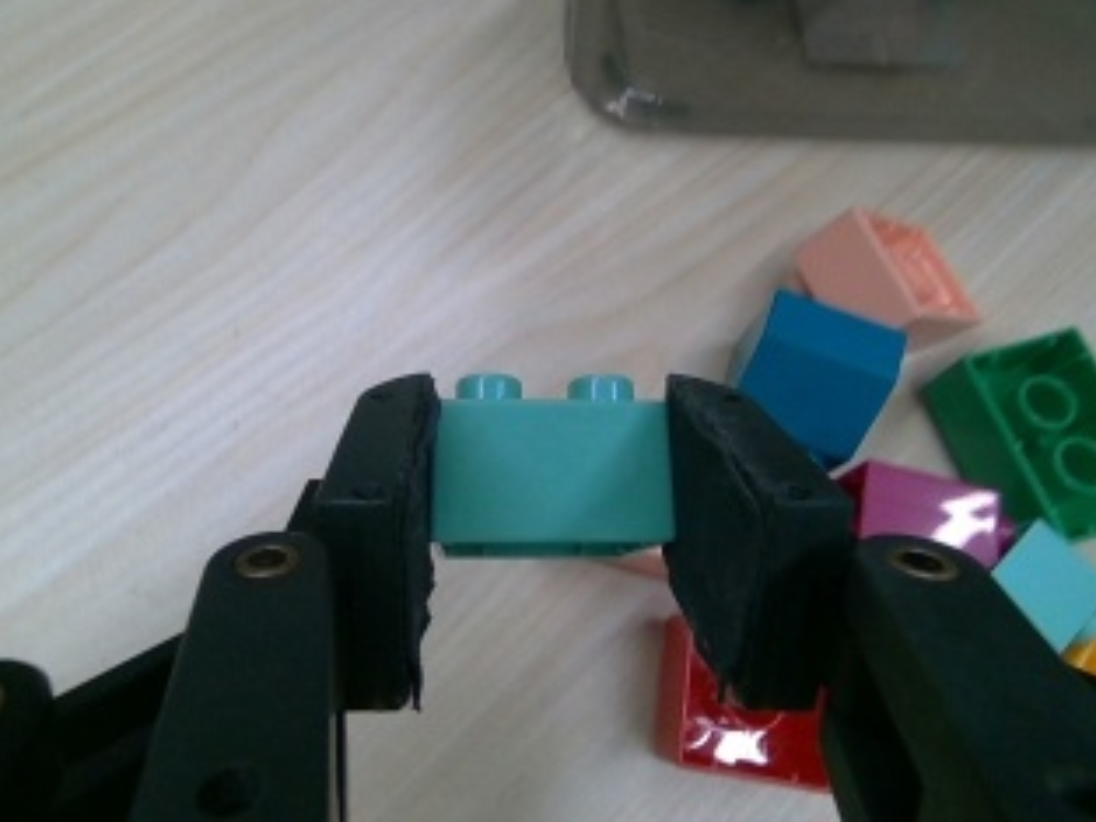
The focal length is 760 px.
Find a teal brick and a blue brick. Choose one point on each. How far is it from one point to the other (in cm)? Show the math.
Teal brick: pixel (551, 466), depth ~ 10.3 cm
Blue brick: pixel (821, 369), depth ~ 17.6 cm
Offset in the image plane ~ 7.1 cm
Depth offset = 17.6 - 10.3 = 7.3 cm
Total distance = sqrt(offset in the image plane**2 + depth offset**2) = sqrt(7.1**2 + 7.3**2) = 10.2 cm
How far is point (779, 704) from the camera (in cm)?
8.0
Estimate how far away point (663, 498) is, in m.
0.10
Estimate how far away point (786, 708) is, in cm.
8.0
